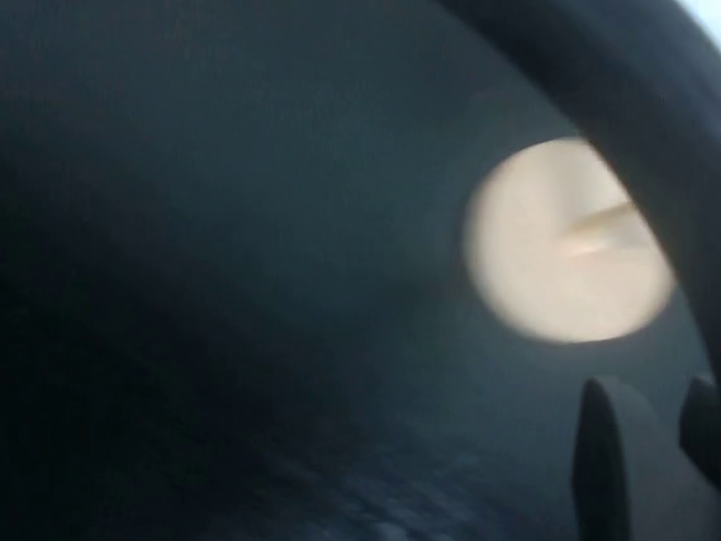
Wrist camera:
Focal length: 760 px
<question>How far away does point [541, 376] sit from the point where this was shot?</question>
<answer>I'd say 41.8 cm.</answer>
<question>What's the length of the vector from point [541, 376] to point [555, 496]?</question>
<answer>It's about 6.3 cm.</answer>
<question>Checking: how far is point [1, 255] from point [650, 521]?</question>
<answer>About 33.9 cm, straight-line.</answer>
